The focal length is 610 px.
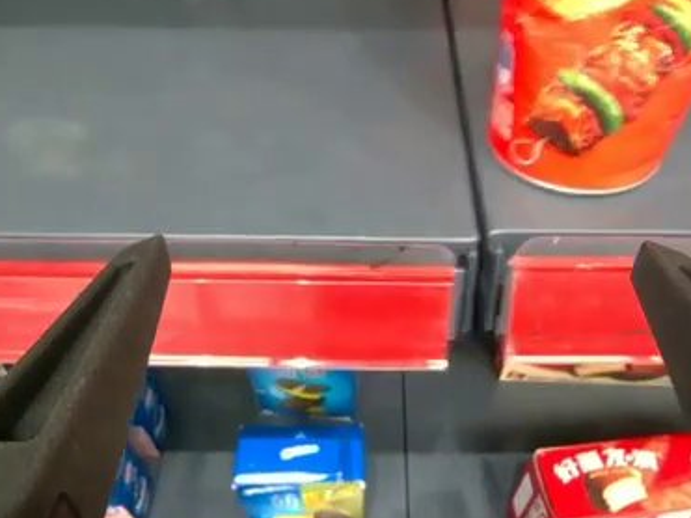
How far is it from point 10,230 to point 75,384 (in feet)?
0.508

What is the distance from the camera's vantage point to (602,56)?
182mm

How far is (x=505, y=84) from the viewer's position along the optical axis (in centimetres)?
20.8

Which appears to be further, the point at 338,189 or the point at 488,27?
the point at 488,27

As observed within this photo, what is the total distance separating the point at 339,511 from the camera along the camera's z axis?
0.480m

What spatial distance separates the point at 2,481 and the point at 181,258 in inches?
5.67

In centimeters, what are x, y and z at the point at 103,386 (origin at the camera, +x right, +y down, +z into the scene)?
(-3.6, 1.9, 9.0)

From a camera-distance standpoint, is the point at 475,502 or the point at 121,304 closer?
the point at 121,304

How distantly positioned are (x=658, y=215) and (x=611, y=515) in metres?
0.314

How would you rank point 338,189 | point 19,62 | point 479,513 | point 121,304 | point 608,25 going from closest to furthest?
point 121,304, point 608,25, point 338,189, point 19,62, point 479,513

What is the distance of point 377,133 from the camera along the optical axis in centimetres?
24.1

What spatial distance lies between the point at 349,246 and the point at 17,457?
0.141m

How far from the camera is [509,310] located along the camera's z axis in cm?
20.9

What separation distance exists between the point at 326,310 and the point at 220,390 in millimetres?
440

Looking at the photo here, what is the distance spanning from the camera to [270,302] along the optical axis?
0.690 ft

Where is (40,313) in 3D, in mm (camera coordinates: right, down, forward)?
(-107, 20, 216)

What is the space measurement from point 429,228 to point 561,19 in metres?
0.076

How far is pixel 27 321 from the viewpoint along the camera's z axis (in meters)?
0.218

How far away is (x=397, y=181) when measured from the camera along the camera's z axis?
223mm

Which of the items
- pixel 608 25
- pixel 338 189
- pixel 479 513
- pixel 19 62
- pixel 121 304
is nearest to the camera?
pixel 121 304

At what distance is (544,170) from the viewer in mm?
213

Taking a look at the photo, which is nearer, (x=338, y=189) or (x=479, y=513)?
(x=338, y=189)

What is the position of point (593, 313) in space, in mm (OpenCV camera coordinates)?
(86, 19, 207)
